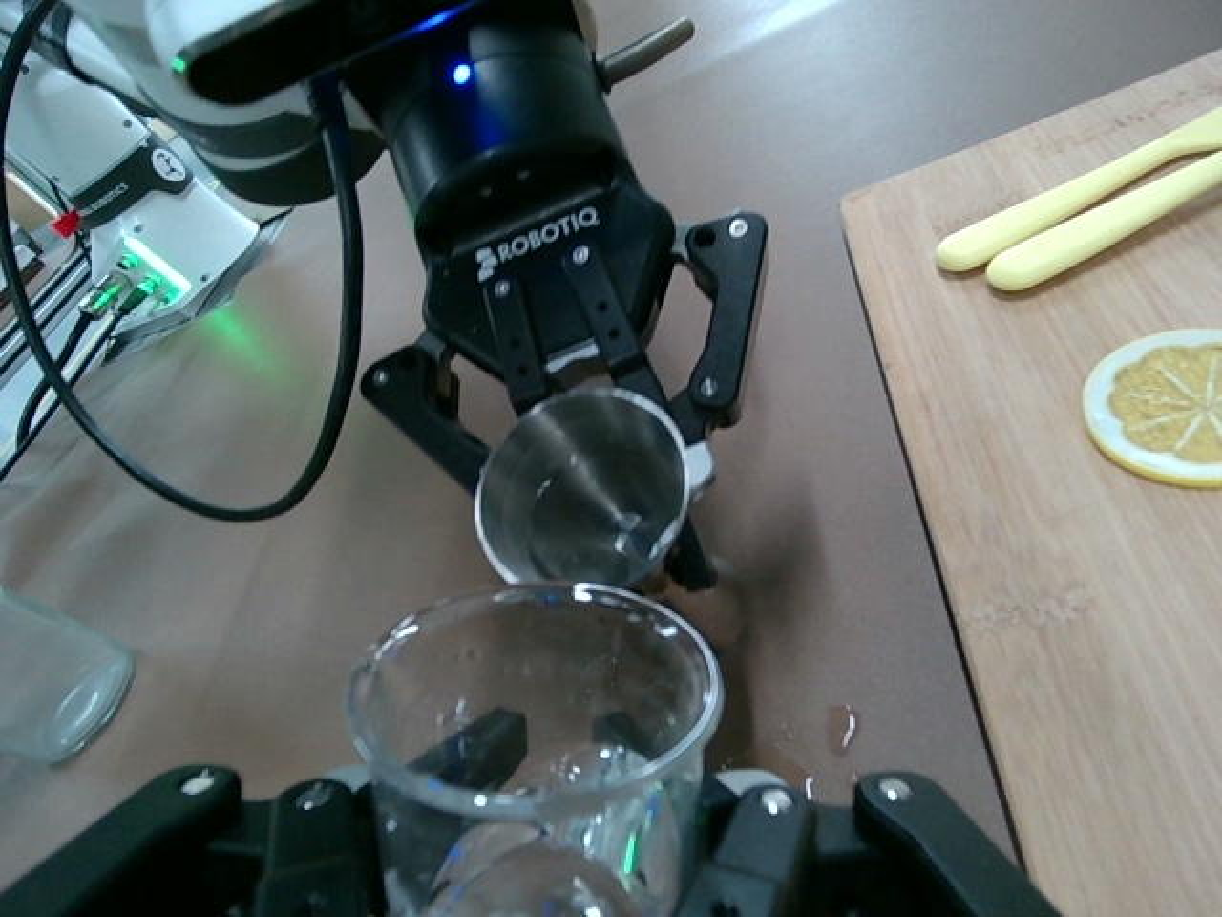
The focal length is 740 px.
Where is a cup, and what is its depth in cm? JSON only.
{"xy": [531, 721], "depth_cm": 14.5}
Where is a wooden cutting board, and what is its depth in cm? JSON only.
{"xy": [1079, 564], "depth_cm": 20.7}
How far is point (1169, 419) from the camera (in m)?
0.22
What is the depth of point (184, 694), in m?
0.40
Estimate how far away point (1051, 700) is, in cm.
18.9
